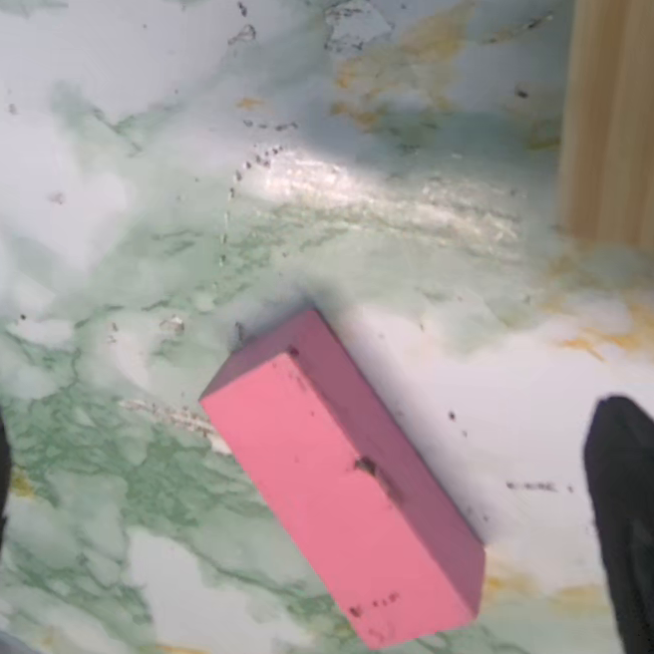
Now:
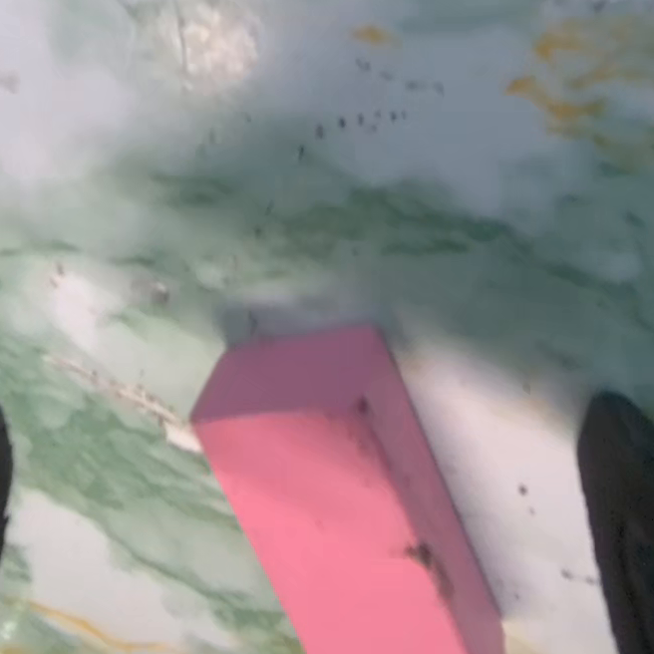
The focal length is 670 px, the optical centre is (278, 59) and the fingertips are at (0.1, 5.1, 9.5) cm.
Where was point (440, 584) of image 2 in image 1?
[388, 490]
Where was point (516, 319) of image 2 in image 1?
[396, 274]
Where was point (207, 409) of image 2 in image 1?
[206, 394]
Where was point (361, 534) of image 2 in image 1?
[324, 461]
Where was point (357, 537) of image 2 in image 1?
[322, 464]
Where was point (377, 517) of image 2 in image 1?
[328, 442]
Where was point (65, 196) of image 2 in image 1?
[106, 269]
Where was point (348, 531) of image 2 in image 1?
[315, 461]
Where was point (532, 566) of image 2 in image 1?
[485, 485]
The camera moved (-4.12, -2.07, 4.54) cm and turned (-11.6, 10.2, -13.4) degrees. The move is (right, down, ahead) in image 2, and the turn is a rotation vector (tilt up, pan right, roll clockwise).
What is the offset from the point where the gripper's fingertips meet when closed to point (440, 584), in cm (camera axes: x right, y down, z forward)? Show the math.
Same point in image 1: (388, 490)
Lens distortion: small
Without the rotation = (388, 490) rotated by (11.6, -10.2, 13.4) degrees = (186, 318)
Disparity in y = 318 - 584 = -266 px
Pixels from centre = 318 - 59 = 259 px
Depth = (focal length · move down - pixels from centre · move ahead) / disparity = (670 · (-2.07) - 259 · 4.54) / (-266) = (-1386.9 - 1175.86) / (-266) = -2562.76 / (-266) = 9.6 cm
Right of the camera ≈ 2.3 cm
Down from the camera ≈ 7.1 cm
From the fingertips = (right, down, depth) - fingertips = (2.3, 7.1, 9.6) - (0.1, 5.1, 9.5) = (2.2, 2.0, 0.1) cm
Between the fingers? no
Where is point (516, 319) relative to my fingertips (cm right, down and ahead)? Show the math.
Same point in image 1: (396, 274)
Lens distortion: small
Without the rotation = (396, 274) rotated by (11.6, -10.2, 13.4) degrees = (239, 138)
Disparity in x = 239 - 516 = -277 px
Pixels from centre = 239 - 278 = -39 px
Depth = (focal length · move right - pixels from centre · move ahead) / disparity = (670 · (-4.12) - (-39) · 4.54) / (-277) = (-2760.4 - (-177.06)) / (-277) = -2583.34 / (-277) = 9.3 cm
Right of the camera ≈ 3.3 cm
Down from the camera ≈ 3.4 cm
From the fingertips = (right, down, depth) - fingertips = (3.3, 3.4, 9.3) - (0.1, 5.1, 9.5) = (3.2, -1.7, -0.2) cm
Between the fingers? maybe
